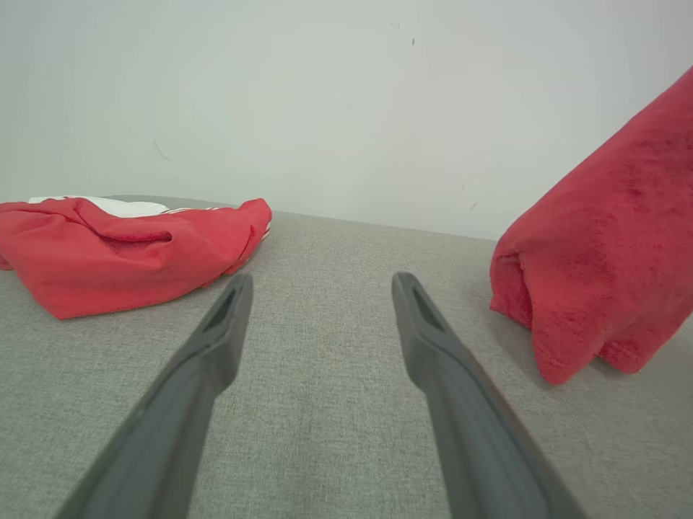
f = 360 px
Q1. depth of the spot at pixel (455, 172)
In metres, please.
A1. 0.617 metres.

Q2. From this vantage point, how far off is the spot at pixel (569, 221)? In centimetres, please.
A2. 23.2 centimetres.

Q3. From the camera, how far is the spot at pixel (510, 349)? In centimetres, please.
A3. 27.3 centimetres.

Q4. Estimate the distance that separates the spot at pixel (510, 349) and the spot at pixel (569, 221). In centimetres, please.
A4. 10.2 centimetres.

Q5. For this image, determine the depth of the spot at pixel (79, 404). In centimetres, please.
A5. 17.7 centimetres.

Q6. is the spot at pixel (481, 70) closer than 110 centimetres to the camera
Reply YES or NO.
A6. YES.

